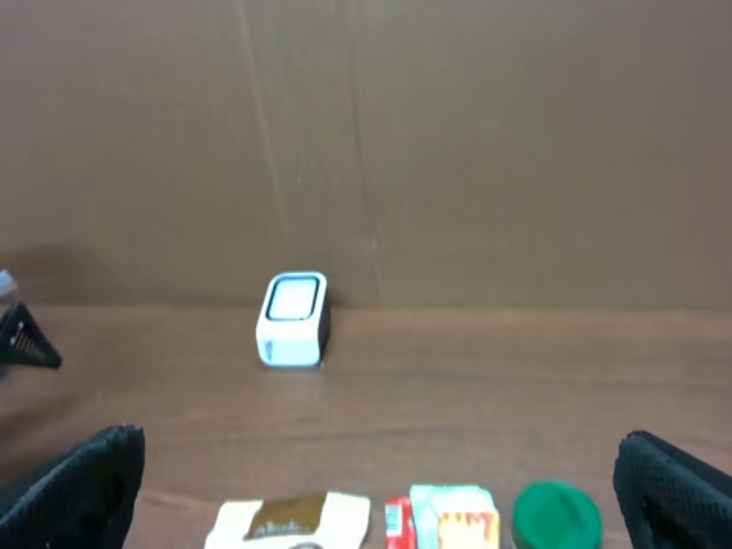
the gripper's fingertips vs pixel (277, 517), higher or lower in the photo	higher
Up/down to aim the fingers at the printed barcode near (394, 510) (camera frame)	down
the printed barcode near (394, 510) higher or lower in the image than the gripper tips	lower
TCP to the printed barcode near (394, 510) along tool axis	268 mm
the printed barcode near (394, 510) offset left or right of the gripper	right by 11 mm
